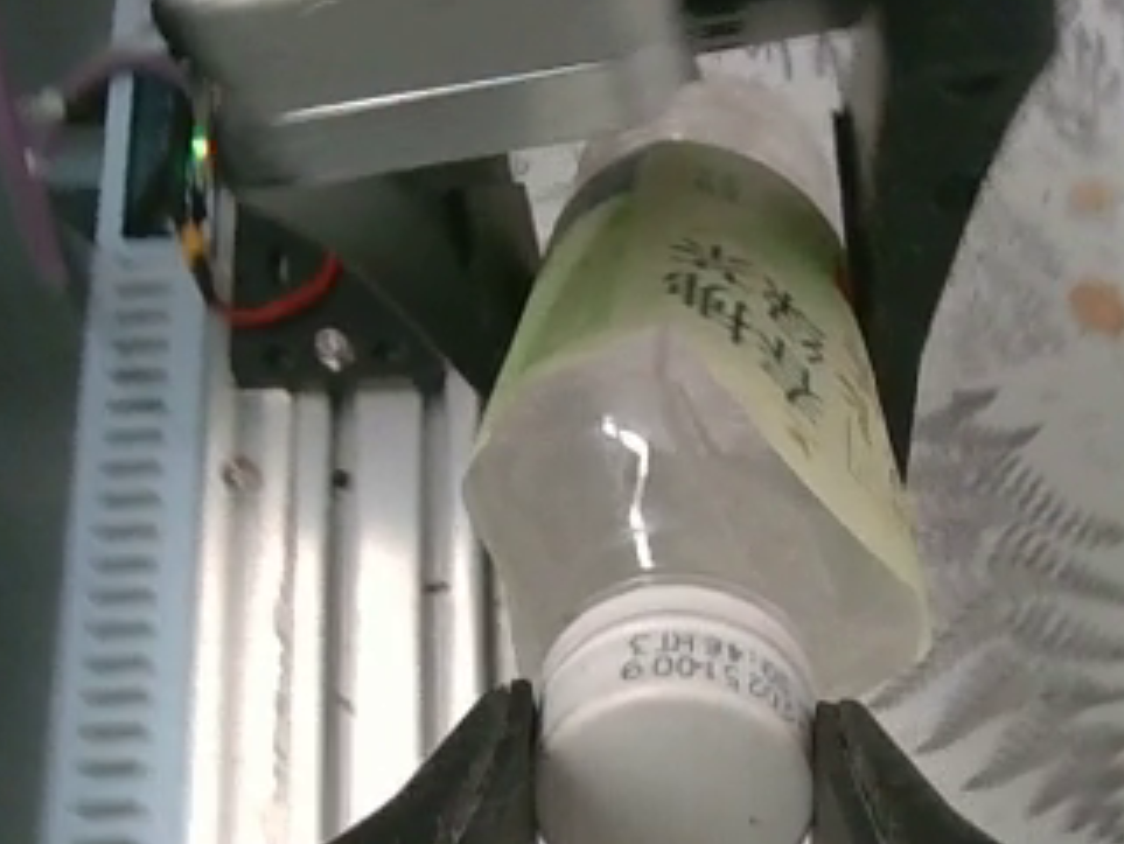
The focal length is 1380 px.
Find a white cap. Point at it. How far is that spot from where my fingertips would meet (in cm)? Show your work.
Where the fingertips would meet: at (684, 725), depth ≈ 14.9 cm
White cap: at (674, 691), depth ≈ 13.5 cm
Forward = object depth - fingertip depth = 13.5 - 14.9 = -1.4 cm
Right of the fingertips ≈ -0.1 cm
Down from the fingertips ≈ -0.5 cm
Straight-line distance = √(forward² + right² + down²) = √((-1.4)² + (-0.1)² + (-0.5)²) = 1.5 cm
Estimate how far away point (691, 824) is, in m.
0.140
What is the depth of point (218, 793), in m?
0.411
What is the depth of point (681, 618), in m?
0.145
